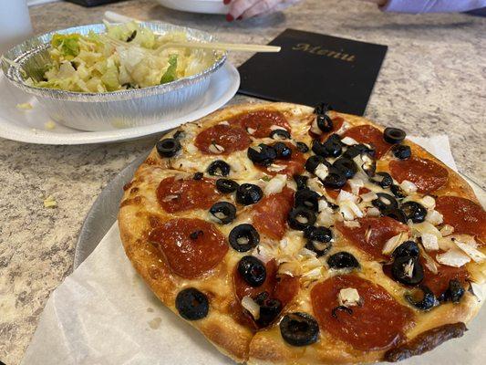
Operator: How wide is the black olive slice seen at 299,328, so I know how far to open the claw, in centimeters?
Robot: 1.7
Operator: The pepperoni slice seen at 362,318 from the salad seen at 118,60, distance, in centimeters?
Robot: 26.4
Operator: Size comparison between the pepperoni slice seen at 362,318 and the salad seen at 118,60, please. Which is bigger?
Robot: salad
Operator: Which is the more faraway one, the black olive slice seen at 299,328 or the salad seen at 118,60?
Robot: salad
